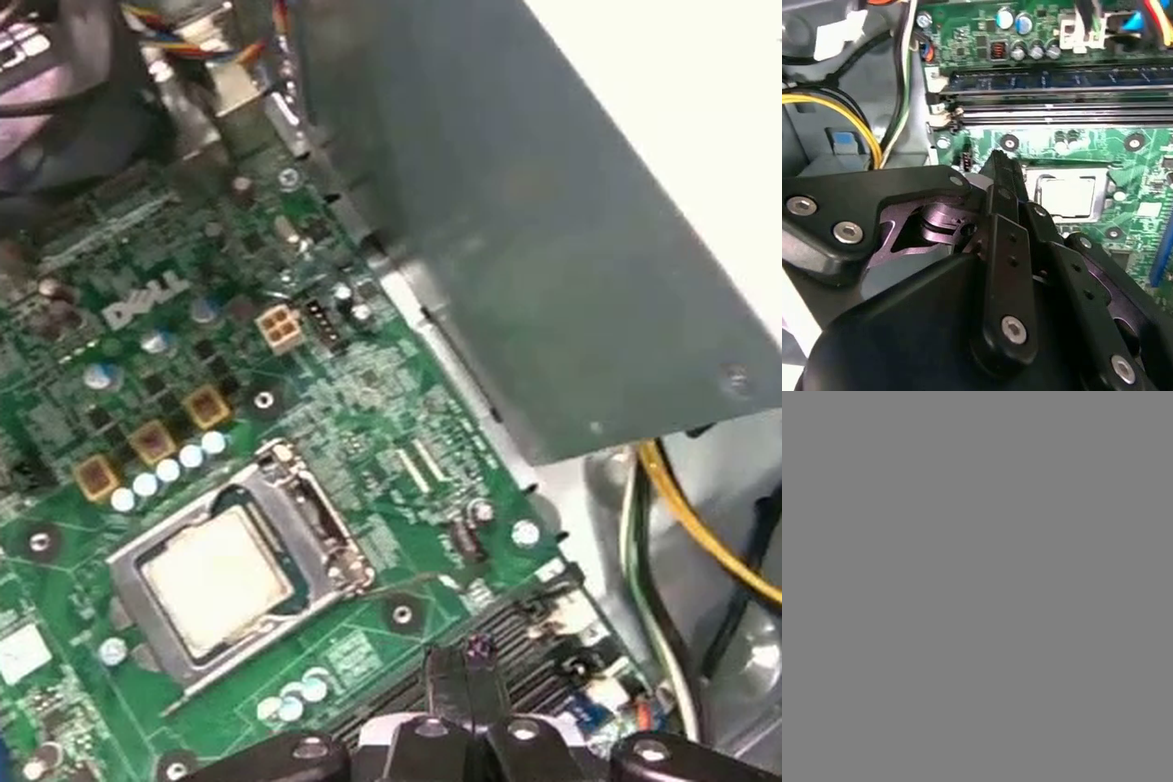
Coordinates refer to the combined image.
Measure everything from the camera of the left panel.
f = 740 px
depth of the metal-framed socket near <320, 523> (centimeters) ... 21.2
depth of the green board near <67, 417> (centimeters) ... 22.0
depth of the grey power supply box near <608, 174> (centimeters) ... 9.6
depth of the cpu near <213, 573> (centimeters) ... 20.9
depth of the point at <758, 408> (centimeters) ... 9.5
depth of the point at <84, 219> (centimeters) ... 22.9
